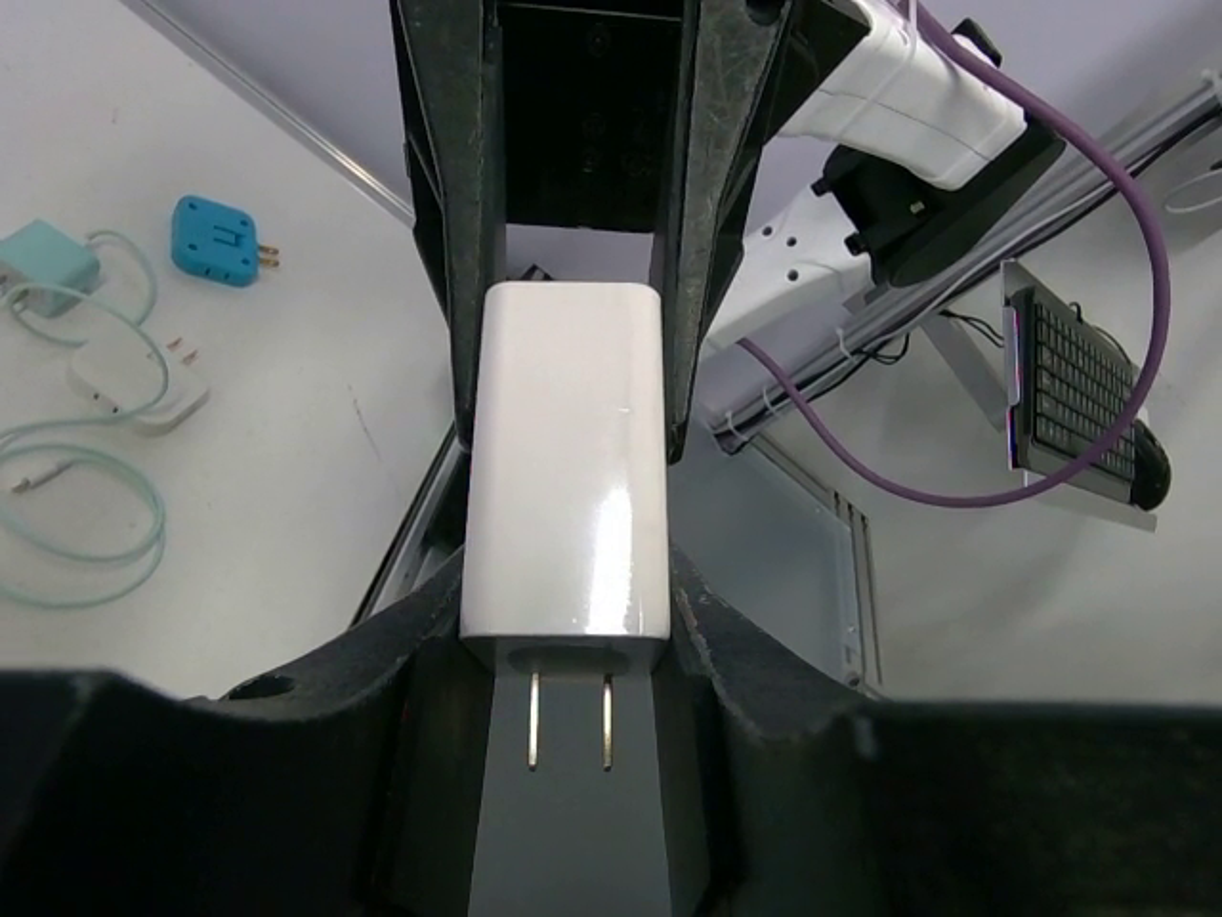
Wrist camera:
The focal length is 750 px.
(1) If I want to set a napkin beside the blue plug at (214, 237) on the side facing the white plug at (566, 574), which side of the blue plug at (214, 237) is that in the image, left or right?
Solution: Right
(2) Which direction should the blue plug at (214, 237) be nudged, right or left, to bring it sideways toward the white plug at (566, 574) in the picture?
Solution: Right
(3) If a flash went off at the camera, which object would its light reach first, the blue plug at (214, 237) or the white plug at (566, 574)?
Solution: The white plug
(4) If a cord tied at the lens exactly reached the blue plug at (214, 237), would it be too short for the white plug at (566, 574)?
Solution: No
